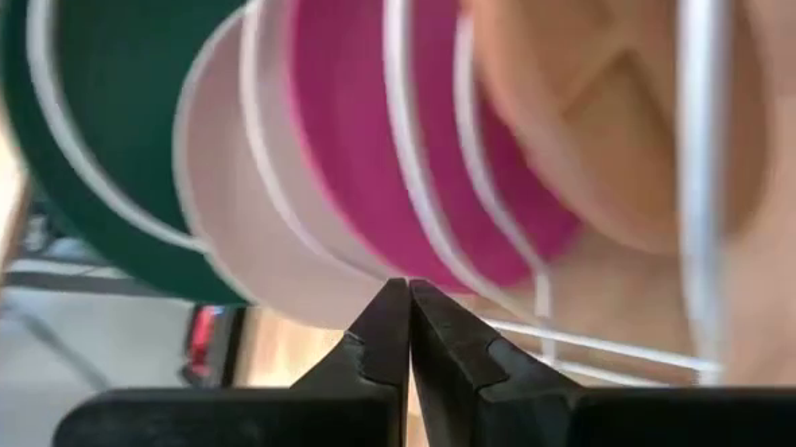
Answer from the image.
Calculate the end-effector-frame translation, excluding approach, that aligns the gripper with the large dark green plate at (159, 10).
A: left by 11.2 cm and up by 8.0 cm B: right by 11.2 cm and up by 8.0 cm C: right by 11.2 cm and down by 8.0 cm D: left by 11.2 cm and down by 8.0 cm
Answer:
A
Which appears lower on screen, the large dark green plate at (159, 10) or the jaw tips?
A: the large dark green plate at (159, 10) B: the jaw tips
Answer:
B
